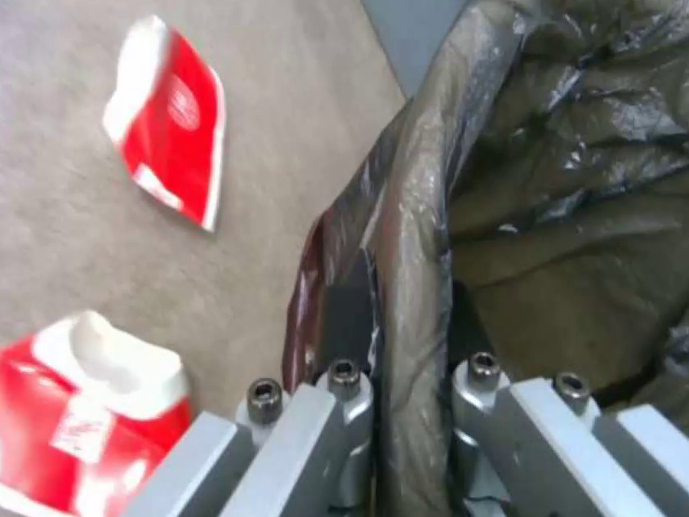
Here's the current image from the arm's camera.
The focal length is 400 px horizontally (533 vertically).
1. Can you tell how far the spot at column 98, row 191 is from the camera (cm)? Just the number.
28.7
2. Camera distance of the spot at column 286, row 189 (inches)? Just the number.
14.5
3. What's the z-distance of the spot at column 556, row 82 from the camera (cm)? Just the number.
17.1
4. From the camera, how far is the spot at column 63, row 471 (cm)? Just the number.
19.0
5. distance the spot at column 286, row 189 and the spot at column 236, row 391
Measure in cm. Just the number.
15.1
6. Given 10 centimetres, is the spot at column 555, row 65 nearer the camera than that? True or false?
False
